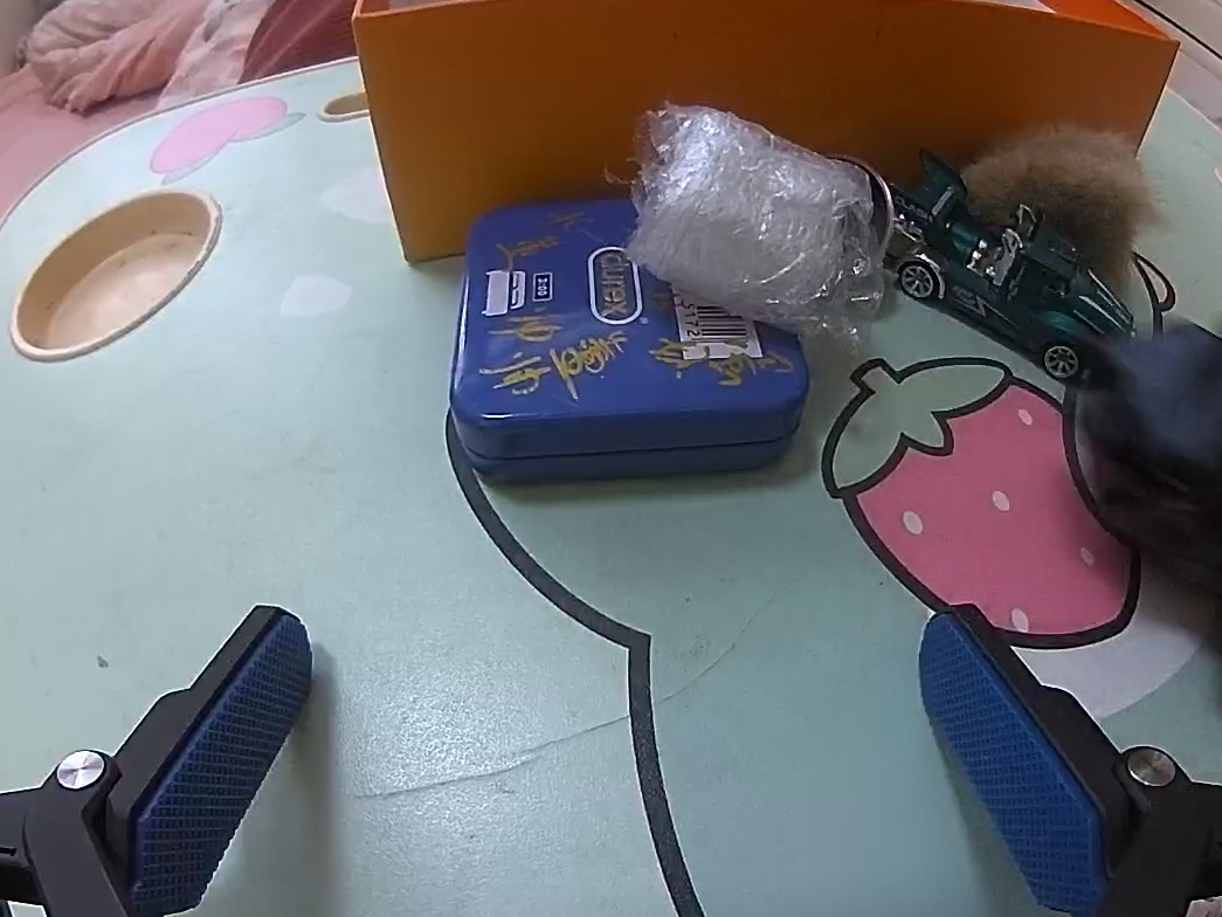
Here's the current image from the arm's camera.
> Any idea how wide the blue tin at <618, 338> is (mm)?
Best guess: 61mm.
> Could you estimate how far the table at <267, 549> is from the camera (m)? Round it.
It's 0.12m away.
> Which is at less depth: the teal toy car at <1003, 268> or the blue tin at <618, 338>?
The blue tin, it seems.
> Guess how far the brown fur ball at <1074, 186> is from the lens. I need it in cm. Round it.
Estimated at 14cm.
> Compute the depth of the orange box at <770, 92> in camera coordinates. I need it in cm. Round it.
That's 16cm.
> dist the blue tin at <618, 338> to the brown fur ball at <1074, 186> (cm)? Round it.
12cm
